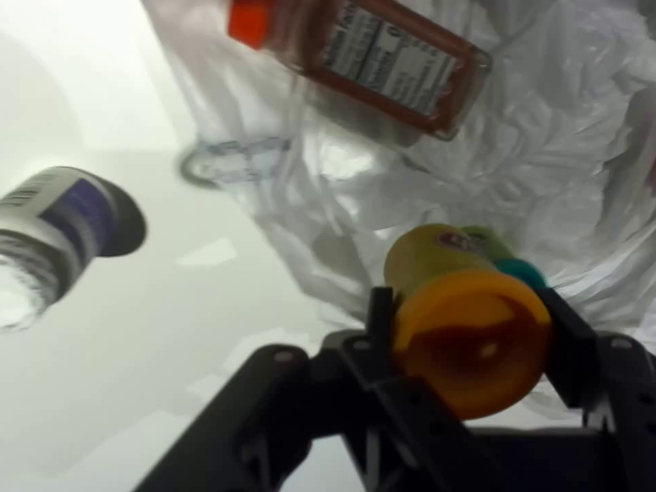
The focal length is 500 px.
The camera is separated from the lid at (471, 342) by 0.14 metres.
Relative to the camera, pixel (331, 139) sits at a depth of 0.26 metres.
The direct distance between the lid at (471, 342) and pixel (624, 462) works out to 0.07 metres.
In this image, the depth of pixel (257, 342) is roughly 0.33 metres.
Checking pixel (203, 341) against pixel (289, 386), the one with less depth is pixel (289, 386).
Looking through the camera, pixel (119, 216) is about 0.28 metres away.
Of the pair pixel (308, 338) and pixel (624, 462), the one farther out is pixel (308, 338).
